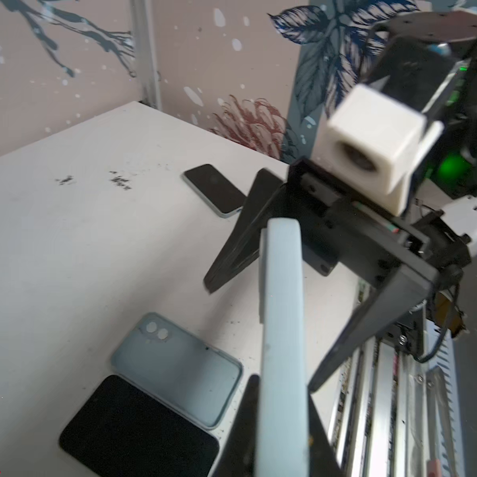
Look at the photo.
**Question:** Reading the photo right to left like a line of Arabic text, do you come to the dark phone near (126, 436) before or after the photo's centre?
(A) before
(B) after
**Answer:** B

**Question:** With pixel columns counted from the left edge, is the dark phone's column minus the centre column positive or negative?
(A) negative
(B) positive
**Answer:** A

